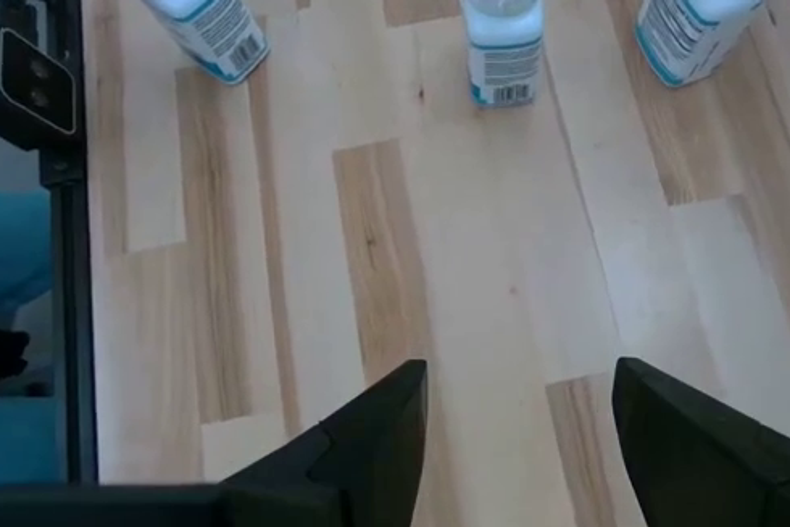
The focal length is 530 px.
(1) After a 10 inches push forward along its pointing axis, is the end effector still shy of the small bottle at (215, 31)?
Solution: nope
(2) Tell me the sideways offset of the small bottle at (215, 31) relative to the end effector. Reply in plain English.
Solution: Approximately 5.7 inches left.
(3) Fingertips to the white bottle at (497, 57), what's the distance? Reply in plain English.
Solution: My estimate: 7.8 inches.
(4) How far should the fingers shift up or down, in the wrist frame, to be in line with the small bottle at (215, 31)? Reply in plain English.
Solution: Should be 3.5 inches up.
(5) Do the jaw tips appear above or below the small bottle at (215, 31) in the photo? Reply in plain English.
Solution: In the photo, the jaw tips are below the small bottle at (215, 31).
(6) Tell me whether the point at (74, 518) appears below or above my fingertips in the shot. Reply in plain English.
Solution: The point at (74, 518) appears below the fingertips in the shot.
